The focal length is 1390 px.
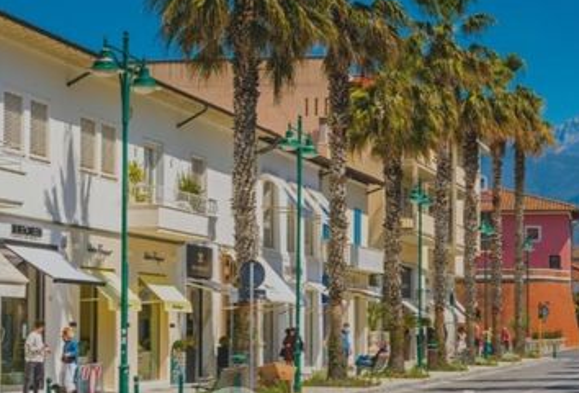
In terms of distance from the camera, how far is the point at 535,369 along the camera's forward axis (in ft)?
194

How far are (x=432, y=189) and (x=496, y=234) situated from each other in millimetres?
8957

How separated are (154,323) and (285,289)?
9.27 meters

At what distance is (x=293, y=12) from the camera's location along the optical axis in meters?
32.6

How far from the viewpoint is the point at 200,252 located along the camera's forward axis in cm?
4235

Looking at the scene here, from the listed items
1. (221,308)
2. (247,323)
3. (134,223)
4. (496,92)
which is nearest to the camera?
(247,323)

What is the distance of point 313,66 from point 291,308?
2020cm

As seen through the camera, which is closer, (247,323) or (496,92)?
(247,323)

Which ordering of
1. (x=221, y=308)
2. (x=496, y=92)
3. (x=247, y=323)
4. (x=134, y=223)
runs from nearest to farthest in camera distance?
(x=247, y=323) → (x=134, y=223) → (x=221, y=308) → (x=496, y=92)

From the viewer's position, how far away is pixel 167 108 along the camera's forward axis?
132 feet

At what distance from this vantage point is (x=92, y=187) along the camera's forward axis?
118ft

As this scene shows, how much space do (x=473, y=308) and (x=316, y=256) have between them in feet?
29.7

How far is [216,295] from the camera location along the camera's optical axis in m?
44.5

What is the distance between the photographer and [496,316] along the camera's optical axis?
67.3 m

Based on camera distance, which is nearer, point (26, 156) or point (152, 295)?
point (26, 156)

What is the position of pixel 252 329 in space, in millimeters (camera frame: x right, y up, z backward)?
(-824, -2987, -31079)

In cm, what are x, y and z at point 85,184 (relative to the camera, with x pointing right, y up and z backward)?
(-519, 31, -3566)

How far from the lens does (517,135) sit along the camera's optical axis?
63254 millimetres

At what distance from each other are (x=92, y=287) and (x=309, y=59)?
114 ft

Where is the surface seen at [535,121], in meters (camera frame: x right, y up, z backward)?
(11.66, 3.53, -65.41)

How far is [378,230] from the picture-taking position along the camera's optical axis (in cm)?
6692

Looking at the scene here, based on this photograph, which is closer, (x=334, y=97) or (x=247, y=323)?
(x=247, y=323)

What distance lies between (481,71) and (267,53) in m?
21.3
